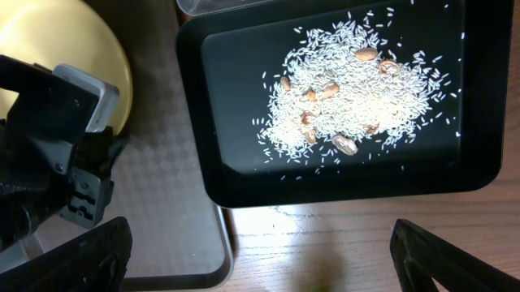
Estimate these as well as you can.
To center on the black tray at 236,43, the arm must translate left.
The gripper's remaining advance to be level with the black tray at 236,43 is 0.214 m.
